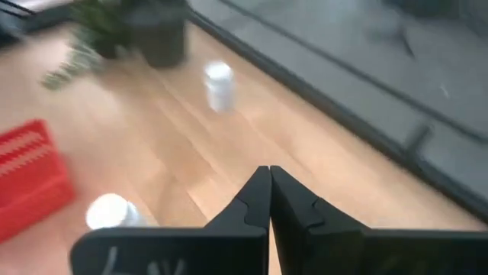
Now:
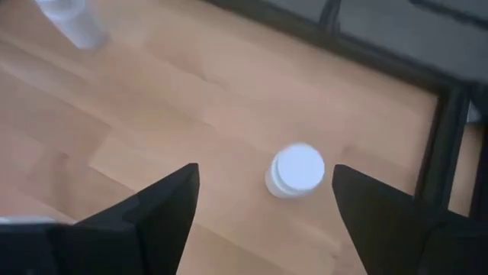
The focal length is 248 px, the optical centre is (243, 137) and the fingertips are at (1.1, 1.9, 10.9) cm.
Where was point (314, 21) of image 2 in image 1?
[399, 142]
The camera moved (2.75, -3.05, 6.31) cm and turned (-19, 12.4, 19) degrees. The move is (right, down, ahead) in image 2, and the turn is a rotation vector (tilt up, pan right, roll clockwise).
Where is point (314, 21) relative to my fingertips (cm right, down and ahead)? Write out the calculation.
Match in image 1: (399, 142)
Lens distortion: small
With the camera's turn undone = (399, 142) rotated by (19, -12.4, -19) degrees = (322, 20)
Shift in x = 322 - 314 = 8 px, too small to triangulate
Depth by eye ≈ 29.3 cm
Right of the camera = (x - centre x) · depth / focal length = (314 - 243) · 29.3 / 248 = 8.4 cm
Down from the camera = (y - centre y) · depth / focal length = (21 - 137) · 29.3 / 248 = -13.7 cm
Offset = (right, down, depth) - fingertips = (8.4, -13.7, 29.3) - (1.1, 1.9, 10.9) = (7.3, -15.6, 18.4) cm
Would the fingertips close on that exact spot? no
